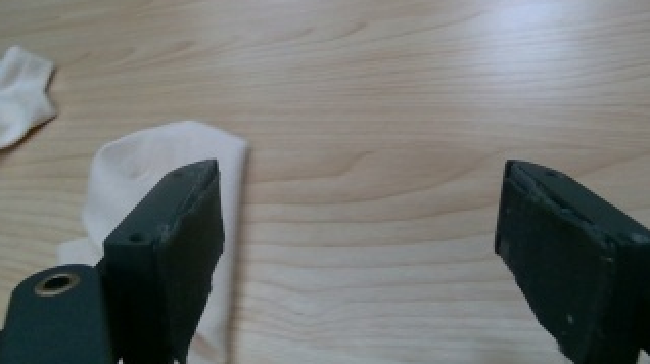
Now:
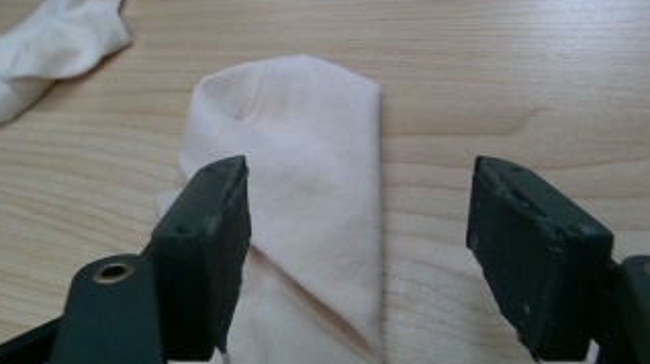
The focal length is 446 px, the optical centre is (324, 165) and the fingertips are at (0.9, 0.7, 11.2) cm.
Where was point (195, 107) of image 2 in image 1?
[94, 171]
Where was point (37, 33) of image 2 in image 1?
out of view
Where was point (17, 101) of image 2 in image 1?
out of view
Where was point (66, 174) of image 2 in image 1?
out of view
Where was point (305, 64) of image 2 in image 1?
[189, 128]
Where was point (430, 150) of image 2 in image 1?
[281, 192]
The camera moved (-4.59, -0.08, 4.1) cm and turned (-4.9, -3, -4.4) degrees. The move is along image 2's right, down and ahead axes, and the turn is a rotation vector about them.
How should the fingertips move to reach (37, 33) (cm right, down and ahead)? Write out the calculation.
In image 1: out of view, so can't triangulate
Estimated depth ≈ 25.1 cm
Right of the camera ≈ -16.3 cm
Down from the camera ≈ -7.5 cm
From the fingertips = (right, down, depth) − fingertips = (-16.3, -7.5, 25.1) − (0.9, 0.7, 11.2) = (-17.2, -8.2, 13.9) cm
Is that point where the fingertips would close? no
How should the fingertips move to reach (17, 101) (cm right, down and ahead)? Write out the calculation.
In image 1: out of view, so can't triangulate
Estimated depth ≈ 23.4 cm
Right of the camera ≈ -16.3 cm
Down from the camera ≈ -3.4 cm
From the fingertips = (right, down, depth) − fingertips = (-16.3, -3.4, 23.4) − (0.9, 0.7, 11.2) = (-17.2, -4.1, 12.2) cm
Is that point where the fingertips would close? no
